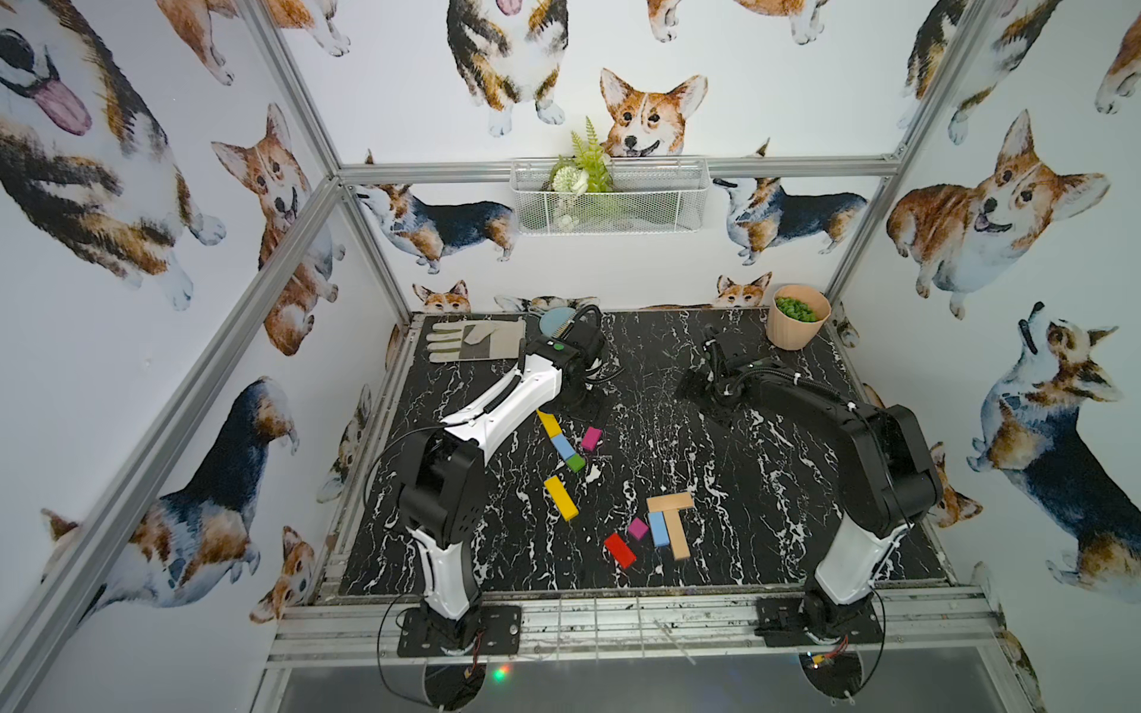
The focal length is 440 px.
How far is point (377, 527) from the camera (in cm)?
87.2
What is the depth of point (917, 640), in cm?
74.7
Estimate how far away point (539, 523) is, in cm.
87.5
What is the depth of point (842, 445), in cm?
51.1
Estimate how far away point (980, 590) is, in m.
0.795
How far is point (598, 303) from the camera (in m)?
1.260
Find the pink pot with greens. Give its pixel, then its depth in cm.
(797, 314), 107.4 cm
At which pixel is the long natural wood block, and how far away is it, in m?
(667, 502), 0.907 m
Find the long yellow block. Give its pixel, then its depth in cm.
(564, 504), 89.2 cm
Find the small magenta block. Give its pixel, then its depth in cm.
(638, 528), 86.1 cm
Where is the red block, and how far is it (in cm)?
(621, 552), 83.4 cm
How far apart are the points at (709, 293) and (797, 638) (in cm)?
82.2
